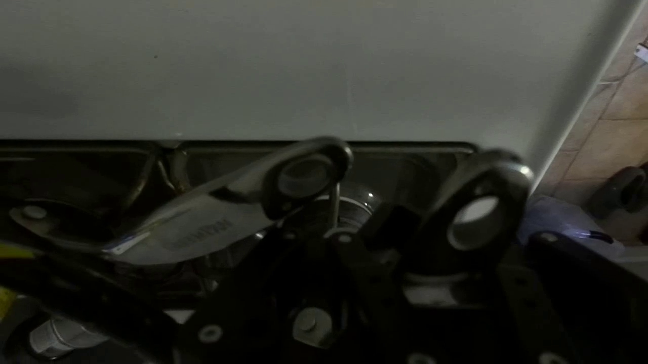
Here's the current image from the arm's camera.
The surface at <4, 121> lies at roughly 0.221 m from the camera.
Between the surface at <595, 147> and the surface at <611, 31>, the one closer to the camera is the surface at <611, 31>.
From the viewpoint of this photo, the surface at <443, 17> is 0.194 m away.
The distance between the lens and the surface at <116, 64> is 0.201 m.
